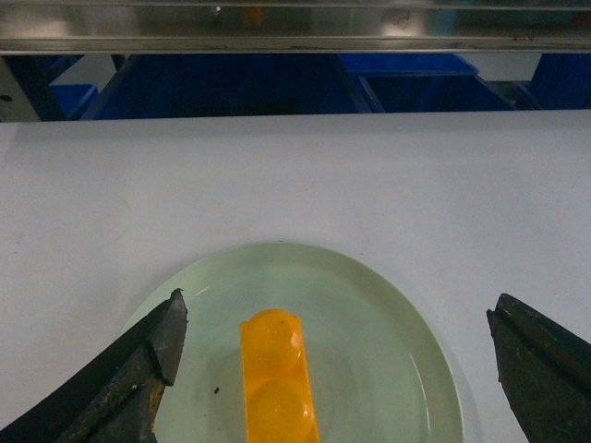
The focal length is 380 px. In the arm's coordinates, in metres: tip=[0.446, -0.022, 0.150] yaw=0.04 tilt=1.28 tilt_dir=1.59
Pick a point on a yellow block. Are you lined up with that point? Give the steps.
Yellow block: at (277, 378)
Spot straight below the gripper: (320, 406)
Gap right in the picture ≈ -0.018 m
Gap up in the picture ≈ 0.009 m
Picture right, in the arm's axes = (cos(yaw), sin(yaw)) = (cos(0.04), sin(0.04)) = (0.999, 0.040)
Picture up, in the arm's axes = (-sin(yaw), cos(yaw)) = (-0.040, 0.999)
Move = gap right * picture right + gap up * picture up = -0.018 * (0.999, 0.040) + 0.009 * (-0.040, 0.999) = (-0.018, 0.008) m
New position = tip + move = (0.446, -0.022) + (-0.018, 0.008) = (0.428, -0.014) m
Length of the move = sqrt((-0.018)^2 + 0.008^2) = 0.01970 m
Lined up (within 0.02 m)? 0.01970 < 0.02, so yes
